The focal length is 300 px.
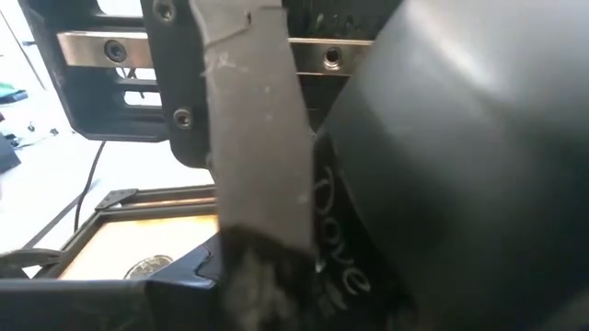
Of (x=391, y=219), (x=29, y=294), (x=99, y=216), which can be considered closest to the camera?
(x=29, y=294)

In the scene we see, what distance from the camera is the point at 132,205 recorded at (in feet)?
1.940

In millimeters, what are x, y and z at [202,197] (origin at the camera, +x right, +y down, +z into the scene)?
(-184, 57, 588)

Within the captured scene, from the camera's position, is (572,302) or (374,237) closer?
(572,302)

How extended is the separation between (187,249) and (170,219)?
0.336 ft

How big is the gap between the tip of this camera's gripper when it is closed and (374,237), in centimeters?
5.1

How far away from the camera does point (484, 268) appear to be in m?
0.045

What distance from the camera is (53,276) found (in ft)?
1.478

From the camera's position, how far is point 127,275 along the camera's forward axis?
44.9 cm

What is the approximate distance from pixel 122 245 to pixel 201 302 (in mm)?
552

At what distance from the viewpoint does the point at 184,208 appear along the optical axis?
56.1 cm

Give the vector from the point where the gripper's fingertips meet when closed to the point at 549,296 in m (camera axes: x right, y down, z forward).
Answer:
(0.025, -0.001, -0.069)

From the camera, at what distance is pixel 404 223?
5.4 cm

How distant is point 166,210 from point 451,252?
1.918 feet

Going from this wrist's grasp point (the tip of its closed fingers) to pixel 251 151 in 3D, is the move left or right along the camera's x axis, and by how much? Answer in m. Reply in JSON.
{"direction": "left", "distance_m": 0.019}

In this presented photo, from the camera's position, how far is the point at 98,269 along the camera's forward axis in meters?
0.466

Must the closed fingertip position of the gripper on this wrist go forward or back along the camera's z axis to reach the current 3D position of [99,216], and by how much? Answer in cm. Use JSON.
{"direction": "forward", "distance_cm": 45.1}

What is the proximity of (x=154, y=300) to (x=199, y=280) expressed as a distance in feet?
0.071

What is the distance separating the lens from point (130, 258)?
1.576 ft

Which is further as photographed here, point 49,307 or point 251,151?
point 251,151

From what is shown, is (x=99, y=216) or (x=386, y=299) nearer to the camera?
(x=386, y=299)

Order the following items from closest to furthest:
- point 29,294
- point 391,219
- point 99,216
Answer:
point 29,294 < point 391,219 < point 99,216

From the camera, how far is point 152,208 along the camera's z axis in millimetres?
572

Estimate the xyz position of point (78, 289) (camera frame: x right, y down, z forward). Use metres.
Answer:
(-0.025, 0.014, 0.034)

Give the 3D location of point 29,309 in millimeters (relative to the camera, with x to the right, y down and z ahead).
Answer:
(-31, 16, 35)

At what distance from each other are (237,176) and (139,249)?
20.66 inches
